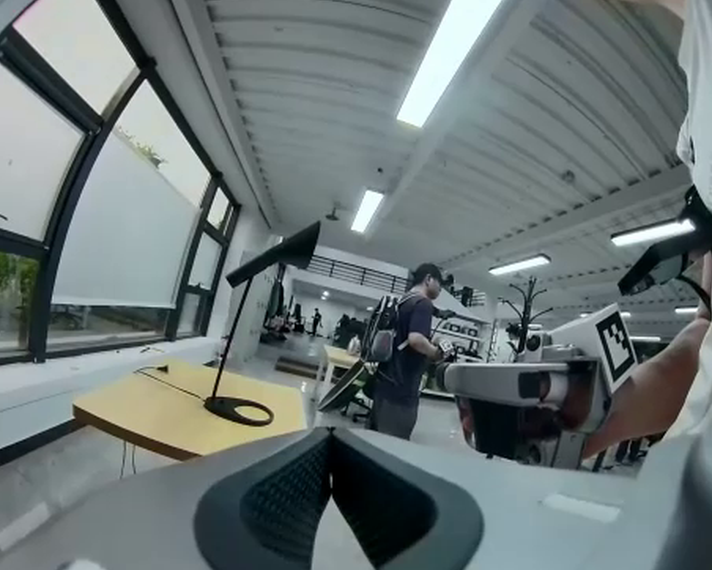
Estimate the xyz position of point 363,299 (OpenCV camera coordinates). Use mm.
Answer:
(163, 332, 5315)

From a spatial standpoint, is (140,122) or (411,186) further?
(411,186)

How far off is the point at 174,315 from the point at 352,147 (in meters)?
2.761

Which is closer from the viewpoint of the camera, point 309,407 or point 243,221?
point 309,407

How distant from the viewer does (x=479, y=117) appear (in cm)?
164.9

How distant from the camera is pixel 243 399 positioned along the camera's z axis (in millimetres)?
668

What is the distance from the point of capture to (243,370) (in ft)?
10.345

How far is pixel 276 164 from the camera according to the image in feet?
9.424

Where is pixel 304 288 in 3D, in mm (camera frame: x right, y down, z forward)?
(-1140, 79, 5208)

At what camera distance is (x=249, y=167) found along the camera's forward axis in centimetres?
268.8

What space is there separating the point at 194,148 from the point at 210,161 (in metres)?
0.345

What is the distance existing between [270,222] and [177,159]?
254.5 centimetres

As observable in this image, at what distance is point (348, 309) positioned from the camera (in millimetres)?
5273

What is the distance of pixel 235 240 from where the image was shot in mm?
3442

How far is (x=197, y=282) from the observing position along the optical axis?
2.795 meters

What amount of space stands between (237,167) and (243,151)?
25.8 cm

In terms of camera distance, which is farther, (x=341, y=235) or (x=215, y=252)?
(x=341, y=235)

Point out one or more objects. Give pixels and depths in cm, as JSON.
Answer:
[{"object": "lamp", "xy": [281, 254], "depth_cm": 65.5}]
